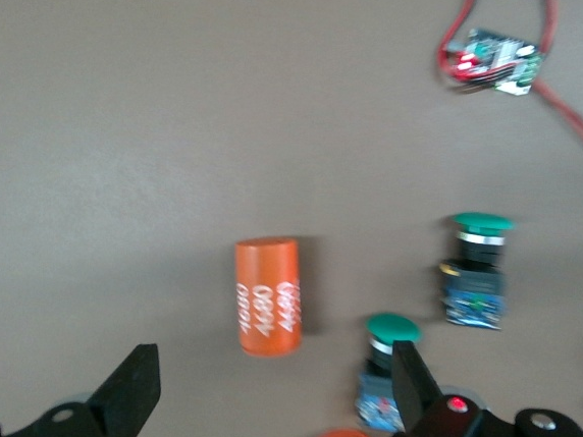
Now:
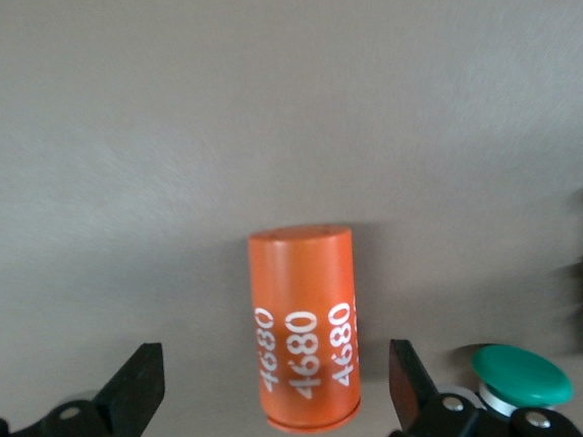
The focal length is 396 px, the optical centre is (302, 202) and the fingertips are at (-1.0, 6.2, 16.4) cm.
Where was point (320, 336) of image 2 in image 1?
[274, 301]
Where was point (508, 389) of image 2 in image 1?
[382, 336]
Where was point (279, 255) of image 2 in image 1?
[253, 254]
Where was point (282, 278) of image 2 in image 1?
[254, 268]
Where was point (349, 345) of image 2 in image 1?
[292, 308]
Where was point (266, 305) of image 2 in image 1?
[244, 282]
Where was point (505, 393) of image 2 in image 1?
[380, 338]
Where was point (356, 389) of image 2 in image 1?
[297, 336]
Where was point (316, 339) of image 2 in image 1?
[272, 303]
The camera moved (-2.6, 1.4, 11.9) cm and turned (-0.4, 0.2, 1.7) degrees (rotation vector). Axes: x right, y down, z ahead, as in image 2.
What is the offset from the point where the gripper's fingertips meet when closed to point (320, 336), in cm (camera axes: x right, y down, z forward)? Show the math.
In image 1: (274, 301)
Lens distortion: small
Corrected for the turn = (274, 301) rotated by (0.4, -0.2, -1.7) degrees = (276, 299)
Disparity in x = 276 - 320 = -44 px
Pixels from centre = 276 - 302 = -26 px
Depth = (focal length * move right - pixels from centre * move ahead) / disparity = (396 * (-2.6) - (-26) * 11.9) / (-44) = (-1029.6 - (-309.4)) / (-44) = -720.2 / (-44) = 16.4 cm
Right of the camera = (x - centre x) * depth / focal length = (320 - 302) * 16.4 / 396 = 0.7 cm
Down from the camera = (y - centre y) * depth / focal length = (336 - 202) * 16.4 / 396 = 5.5 cm
From the fingertips = (right, down, depth) - fingertips = (0.7, 5.5, 16.4) - (-1.0, 6.2, 16.4) = (1.7, -0.7, 0.0) cm
Between the fingers? yes
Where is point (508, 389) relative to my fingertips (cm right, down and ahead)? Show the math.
In image 1: (382, 336)
Lens distortion: small
Corrected for the turn = (382, 336) rotated by (0.4, -0.2, -1.7) degrees = (384, 330)
Disparity in x = 384 - 508 = -124 px
Pixels from centre = 384 - 302 = 82 px
Depth = (focal length * move right - pixels from centre * move ahead) / disparity = (396 * (-2.6) - 82 * 11.9) / (-124) = (-1029.6 - 975.8) / (-124) = -2005.4 / (-124) = 16.2 cm
Right of the camera: about 8.5 cm
Down from the camera: about 7.8 cm
From the fingertips = (right, down, depth) - fingertips = (8.5, 7.8, 16.2) - (-1.0, 6.2, 16.4) = (9.5, 1.6, -0.2) cm
Between the fingers? no
